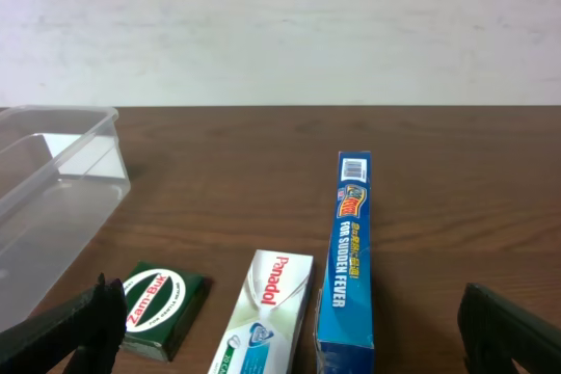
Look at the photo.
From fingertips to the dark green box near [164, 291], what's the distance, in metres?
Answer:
0.196 m
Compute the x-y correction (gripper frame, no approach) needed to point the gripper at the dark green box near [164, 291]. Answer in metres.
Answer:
left 0.099 m, down 0.110 m
